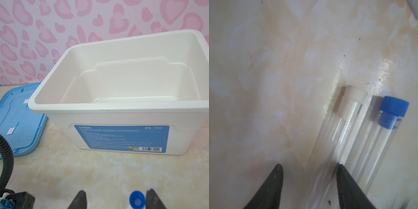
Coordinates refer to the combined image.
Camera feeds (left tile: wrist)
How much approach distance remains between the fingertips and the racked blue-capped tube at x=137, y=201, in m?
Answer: 0.028 metres along the approach axis.
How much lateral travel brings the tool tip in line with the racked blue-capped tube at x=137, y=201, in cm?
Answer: Roughly 2.4 centimetres right.
